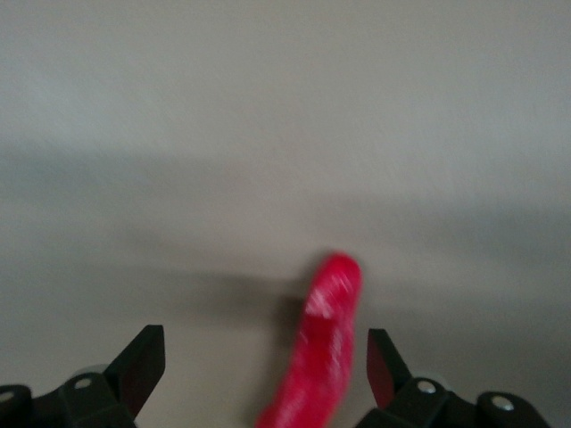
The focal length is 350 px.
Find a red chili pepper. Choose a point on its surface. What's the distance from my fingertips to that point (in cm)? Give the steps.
Where the fingertips would meet: at (266, 348), depth ≈ 16.4 cm
Red chili pepper: at (326, 357), depth ≈ 18.9 cm
Ahead = object depth − fingertip depth = 18.9 − 16.4 = 2.5 cm
Right of the fingertips ≈ 3.1 cm
Down from the fingertips ≈ 1.4 cm
Straight-line distance = √(ahead² + right² + down²) = √(2.5² + 3.1² + 1.4²) = 4.2 cm
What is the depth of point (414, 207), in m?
0.210
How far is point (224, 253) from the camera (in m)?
0.215
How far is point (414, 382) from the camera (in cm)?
10.8
